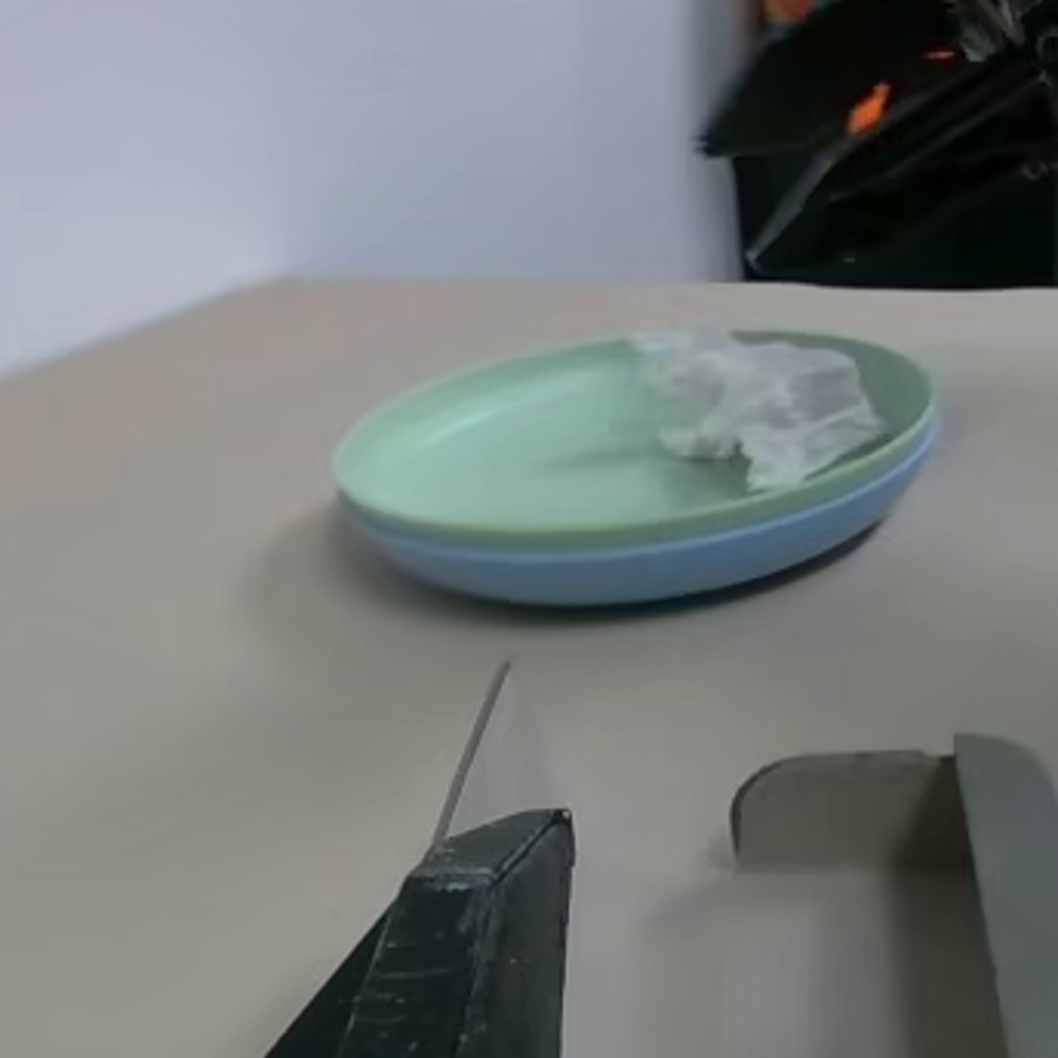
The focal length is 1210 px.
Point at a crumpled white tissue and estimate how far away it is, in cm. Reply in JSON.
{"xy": [764, 398], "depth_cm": 38.4}
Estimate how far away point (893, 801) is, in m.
0.22
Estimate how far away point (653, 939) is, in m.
0.22
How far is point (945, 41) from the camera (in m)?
0.28
